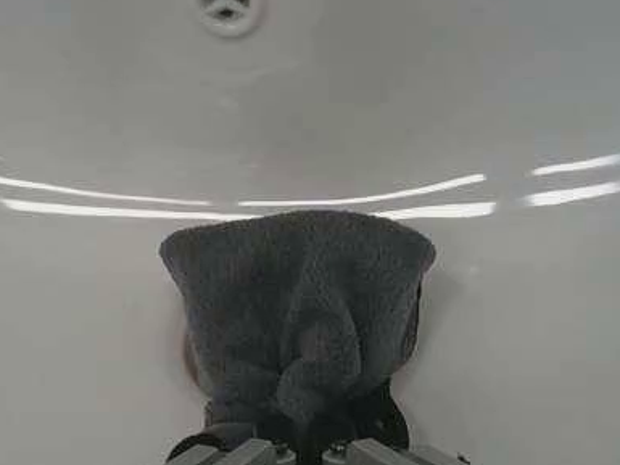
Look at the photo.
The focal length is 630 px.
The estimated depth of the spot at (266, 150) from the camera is 10 in.
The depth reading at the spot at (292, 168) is 10 in.
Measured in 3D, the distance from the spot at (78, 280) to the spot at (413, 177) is 6 in.
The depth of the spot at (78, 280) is 10 in.
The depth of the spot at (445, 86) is 10 in.
